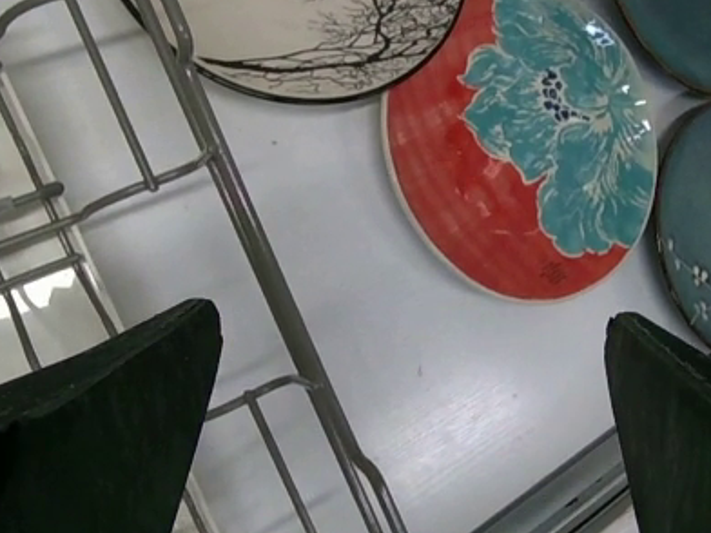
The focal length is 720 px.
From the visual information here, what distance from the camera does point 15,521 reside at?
0.09 metres

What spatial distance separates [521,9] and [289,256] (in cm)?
22.8

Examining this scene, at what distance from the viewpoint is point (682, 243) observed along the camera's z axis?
1.698ft

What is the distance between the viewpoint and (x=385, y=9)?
420 mm

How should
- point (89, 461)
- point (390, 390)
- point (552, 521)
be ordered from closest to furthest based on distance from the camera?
point (89, 461), point (390, 390), point (552, 521)

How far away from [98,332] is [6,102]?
0.11 m

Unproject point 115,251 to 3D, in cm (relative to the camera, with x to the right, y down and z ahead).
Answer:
(-12.3, -0.8, 38.3)

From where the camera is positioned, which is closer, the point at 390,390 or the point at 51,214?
the point at 51,214

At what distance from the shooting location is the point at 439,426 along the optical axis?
0.45 m

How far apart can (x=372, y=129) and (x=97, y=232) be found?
0.552ft

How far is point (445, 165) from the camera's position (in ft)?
1.45

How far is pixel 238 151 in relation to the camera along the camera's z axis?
409mm

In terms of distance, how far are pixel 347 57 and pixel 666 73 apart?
281mm

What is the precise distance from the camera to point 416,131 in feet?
1.42

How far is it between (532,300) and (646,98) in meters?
0.18

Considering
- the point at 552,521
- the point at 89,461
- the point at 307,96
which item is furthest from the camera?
the point at 552,521

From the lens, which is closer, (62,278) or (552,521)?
(62,278)

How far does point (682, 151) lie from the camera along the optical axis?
51.0 centimetres

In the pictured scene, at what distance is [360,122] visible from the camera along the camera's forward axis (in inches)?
17.21

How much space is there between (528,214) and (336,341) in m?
0.15

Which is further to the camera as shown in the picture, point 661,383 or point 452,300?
point 452,300

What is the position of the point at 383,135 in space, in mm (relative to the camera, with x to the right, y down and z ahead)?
(17, -77, 414)

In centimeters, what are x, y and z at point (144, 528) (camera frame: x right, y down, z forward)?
(-3.4, 4.2, 12.0)
